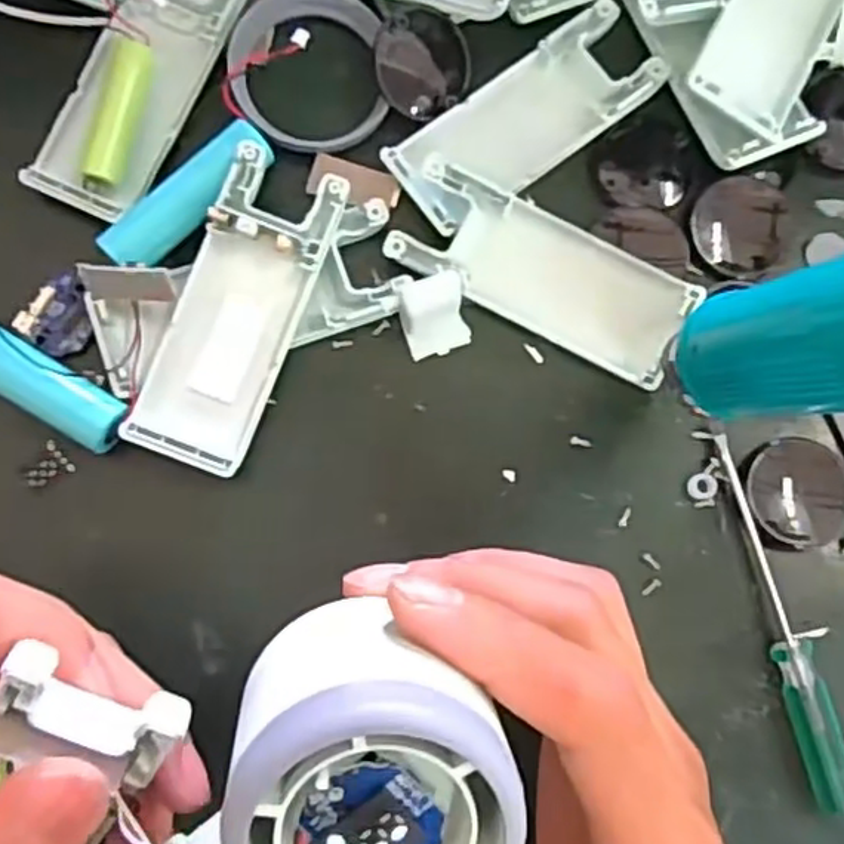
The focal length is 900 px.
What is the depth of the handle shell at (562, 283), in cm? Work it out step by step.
Endpoints: (423, 180), (689, 315)
Physical span ~ 10.4 cm
Apparent span = sqrt((689 - 423)**2 + (315 - 180)**2) = 298 px
Depth = focal length * physical span / apparent span = 900 * 10.4 / 298 = 31.4 cm
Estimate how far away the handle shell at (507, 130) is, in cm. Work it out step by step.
Endpoints: (425, 217), (654, 58)
Physical span ~ 10.0 cm
Apparent span = sqrt((654 - 425)**2 + (217 - 58)**2) = 279 px
Depth = focal length * physical span / apparent span = 900 * 10.0 / 279 = 32.3 cm
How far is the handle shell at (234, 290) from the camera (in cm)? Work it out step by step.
Endpoints: (331, 177), (206, 473)
Physical span ~ 10.7 cm
Apparent span = sqrt((331 - 206)**2 + (473 - 177)**2) = 321 px
Depth = focal length * physical span / apparent span = 900 * 10.7 / 321 = 30.0 cm
